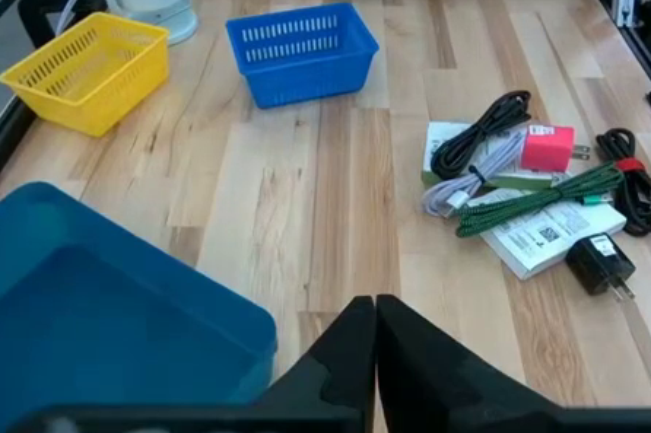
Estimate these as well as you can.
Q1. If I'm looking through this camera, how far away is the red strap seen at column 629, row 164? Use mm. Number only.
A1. 440

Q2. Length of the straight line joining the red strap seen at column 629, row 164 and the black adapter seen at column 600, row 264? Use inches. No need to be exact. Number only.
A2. 5

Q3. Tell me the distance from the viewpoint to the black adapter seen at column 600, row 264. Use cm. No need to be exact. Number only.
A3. 37

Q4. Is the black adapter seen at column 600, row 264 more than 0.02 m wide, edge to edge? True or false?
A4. True.

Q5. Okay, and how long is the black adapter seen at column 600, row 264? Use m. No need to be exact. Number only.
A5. 0.06

